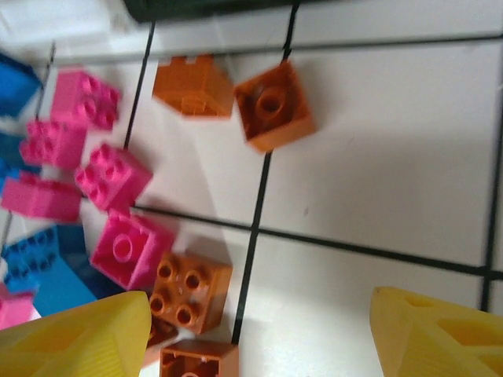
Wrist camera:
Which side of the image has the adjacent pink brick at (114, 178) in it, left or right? left
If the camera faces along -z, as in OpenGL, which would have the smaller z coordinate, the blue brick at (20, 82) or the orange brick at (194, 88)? the blue brick
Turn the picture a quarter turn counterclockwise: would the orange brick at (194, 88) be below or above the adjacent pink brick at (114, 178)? above
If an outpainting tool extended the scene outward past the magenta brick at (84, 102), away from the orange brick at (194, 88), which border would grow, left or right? left
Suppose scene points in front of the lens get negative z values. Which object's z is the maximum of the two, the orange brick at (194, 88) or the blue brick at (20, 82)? the orange brick
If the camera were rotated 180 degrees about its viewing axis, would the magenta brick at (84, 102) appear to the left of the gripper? no
